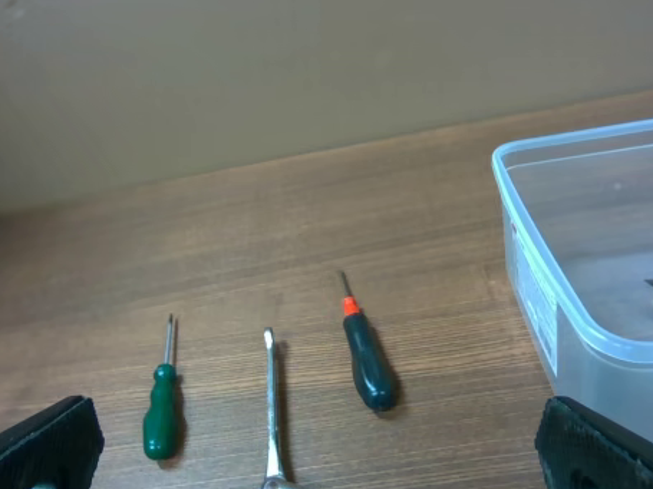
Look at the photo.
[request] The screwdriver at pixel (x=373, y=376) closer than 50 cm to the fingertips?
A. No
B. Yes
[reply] B
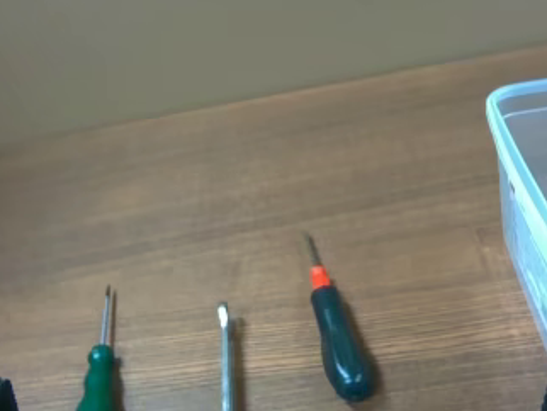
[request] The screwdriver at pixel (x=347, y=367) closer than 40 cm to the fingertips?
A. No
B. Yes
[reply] B
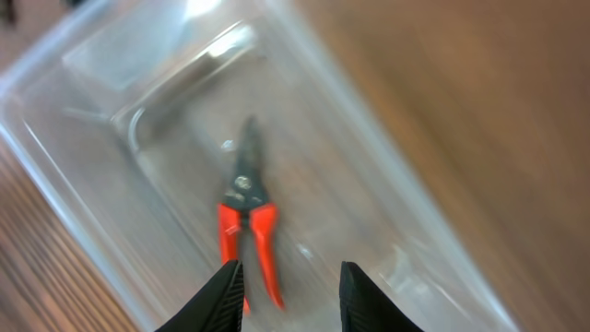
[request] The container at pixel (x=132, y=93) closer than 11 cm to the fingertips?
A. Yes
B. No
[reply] B
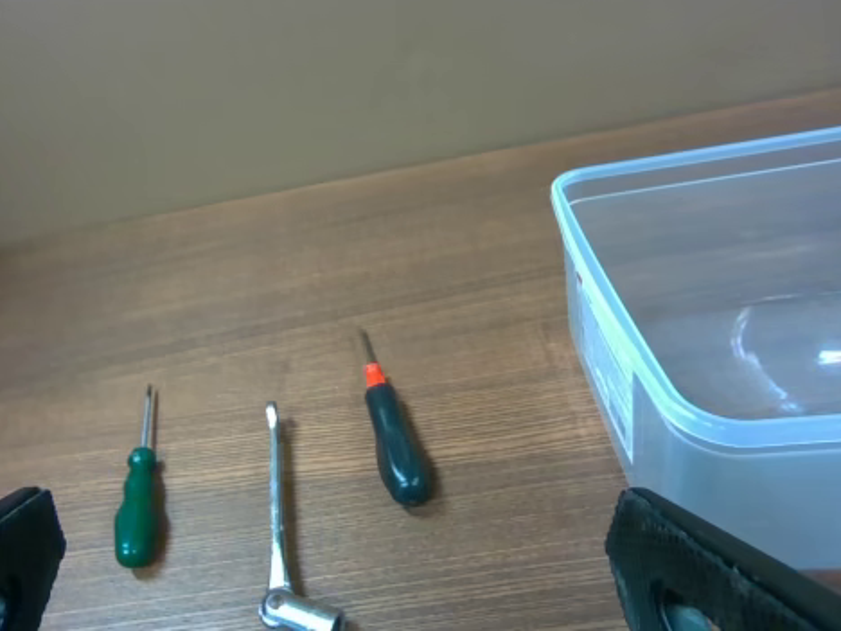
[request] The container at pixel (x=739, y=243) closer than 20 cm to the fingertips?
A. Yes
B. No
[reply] B
